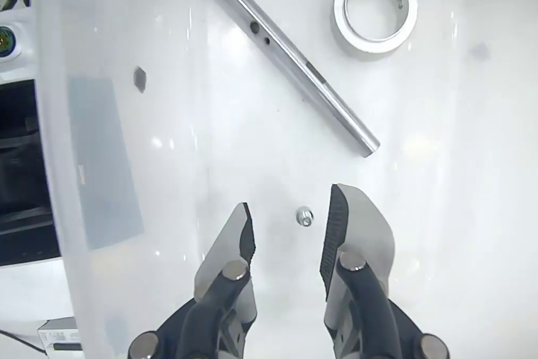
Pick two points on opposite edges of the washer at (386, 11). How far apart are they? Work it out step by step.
Physical size ≈ 5.2 cm
Edges: (333, 11), (416, 11)
Size in the image = 416 - 333 = 83 px
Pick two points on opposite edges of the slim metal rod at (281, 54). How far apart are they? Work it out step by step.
Physical size ≈ 1.7 cm
Edges: (274, 62), (293, 44)
Size in the image = √((293 - 274)² + (62 - 44)²) = 26 px
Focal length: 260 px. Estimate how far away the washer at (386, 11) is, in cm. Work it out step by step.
Depth = focal length × physical size / size in the image = 260 × 5.2 / 83 = 16.3 cm
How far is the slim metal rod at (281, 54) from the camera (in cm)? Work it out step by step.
Depth = focal length × physical size / size in the image = 260 × 1.7 / 26 = 17.0 cm
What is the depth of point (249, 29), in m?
0.164
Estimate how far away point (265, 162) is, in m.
0.183
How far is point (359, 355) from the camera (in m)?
0.060
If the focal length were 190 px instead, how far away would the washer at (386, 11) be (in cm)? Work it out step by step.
Depth = focal length × physical size / size in the image = 190 × 5.2 / 83 = 11.9 cm
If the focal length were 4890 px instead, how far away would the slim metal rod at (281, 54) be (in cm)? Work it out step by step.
Depth = focal length × physical size / size in the image = 4890 × 1.7 / 26 = 319.7 cm
